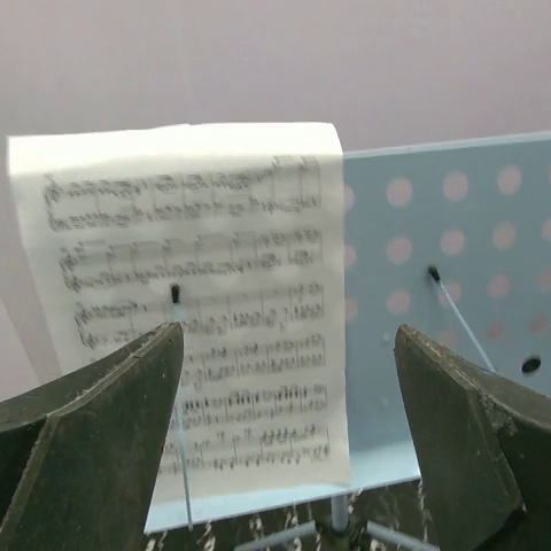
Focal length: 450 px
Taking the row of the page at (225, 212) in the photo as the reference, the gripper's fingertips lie below it.
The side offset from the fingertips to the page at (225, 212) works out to 4 centimetres left.
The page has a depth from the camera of 29 centimetres.
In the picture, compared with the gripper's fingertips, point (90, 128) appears higher.
